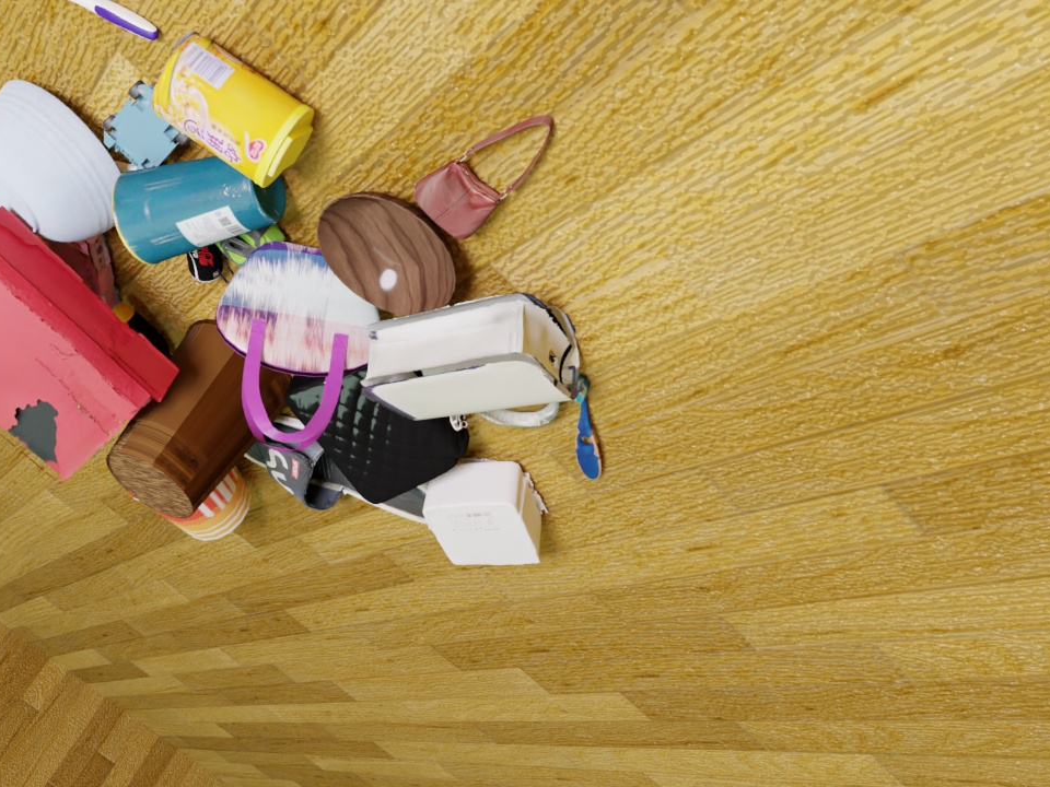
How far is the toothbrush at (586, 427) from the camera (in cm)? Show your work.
Edge pixels: (578, 375), (595, 479)
True span parallel to the image plane ≈ 9.0 cm
Apparent span = sqrt((595 - 578)^2 + (479 - 375)^2) = 105 px
Focal length ≈ 1000 px
Distance = focal length * true span / apparent span = 1000 * 9.0 / 105 = 85.7 cm
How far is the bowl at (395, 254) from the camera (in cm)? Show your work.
Edge pixels: (322, 253), (451, 253)
True span parallel to the image plane ≈ 10.1 cm
Apparent span = 451 - 322 = 129 px
Distance = focal length * true span / apparent span = 1000 * 10.1 / 129 = 78.3 cm
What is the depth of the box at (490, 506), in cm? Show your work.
Edge pixels: (422, 512), (542, 512)
True span parallel to the image plane ≈ 11.7 cm
Apparent span = 542 - 422 = 120 px
Distance = focal length * true span / apparent span = 1000 * 11.7 / 120 = 97.5 cm
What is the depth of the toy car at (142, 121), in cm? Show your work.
Edge pixels: (134, 84), (186, 142)
True span parallel to the image plane ≈ 6.3 cm
Apparent span = sqrt((186 - 134)^2 + (142 - 84)^2) = 78 px
Distance = focal length * true span / apparent span = 1000 * 6.3 / 78 = 80.8 cm
